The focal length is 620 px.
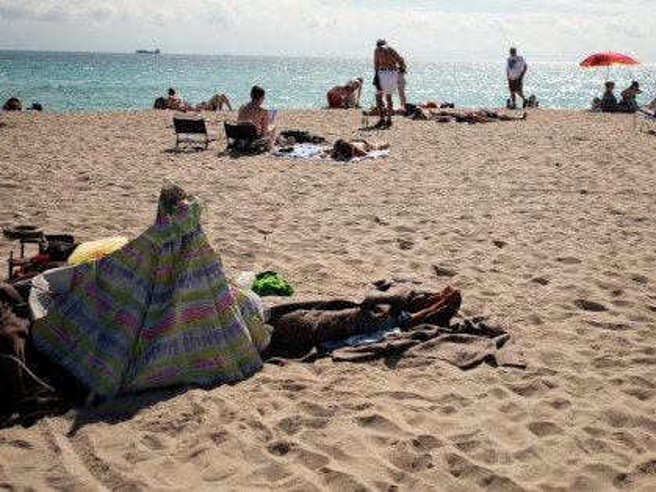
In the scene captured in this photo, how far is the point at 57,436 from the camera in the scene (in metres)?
3.07

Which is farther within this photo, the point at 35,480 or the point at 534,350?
the point at 534,350

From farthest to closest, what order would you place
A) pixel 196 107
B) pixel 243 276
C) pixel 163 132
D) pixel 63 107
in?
1. pixel 63 107
2. pixel 196 107
3. pixel 163 132
4. pixel 243 276

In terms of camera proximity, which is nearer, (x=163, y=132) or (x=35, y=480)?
(x=35, y=480)

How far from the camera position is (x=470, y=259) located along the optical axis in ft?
18.5

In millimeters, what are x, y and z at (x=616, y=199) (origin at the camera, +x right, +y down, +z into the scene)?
(3785, -608, 7814)

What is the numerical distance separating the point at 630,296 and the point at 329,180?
502cm

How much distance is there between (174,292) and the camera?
11.5ft

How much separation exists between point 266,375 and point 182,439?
2.30 feet

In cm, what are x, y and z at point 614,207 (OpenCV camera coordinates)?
(358, -48, 743)

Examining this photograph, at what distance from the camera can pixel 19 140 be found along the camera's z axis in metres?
11.7

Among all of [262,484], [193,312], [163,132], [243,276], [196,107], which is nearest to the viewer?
[262,484]

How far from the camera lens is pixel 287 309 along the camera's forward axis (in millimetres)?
3957

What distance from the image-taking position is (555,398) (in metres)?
3.35

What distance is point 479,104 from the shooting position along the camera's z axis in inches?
1715

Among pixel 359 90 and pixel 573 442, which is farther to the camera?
pixel 359 90

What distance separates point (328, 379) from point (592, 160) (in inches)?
342

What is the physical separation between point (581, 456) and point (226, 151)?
9.32 m

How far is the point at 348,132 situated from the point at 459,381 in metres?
11.0

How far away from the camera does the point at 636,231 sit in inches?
254

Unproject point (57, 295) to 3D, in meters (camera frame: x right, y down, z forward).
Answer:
(-1.50, 0.28, 3.58)

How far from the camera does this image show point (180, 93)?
49.3 metres

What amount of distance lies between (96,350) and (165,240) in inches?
27.1
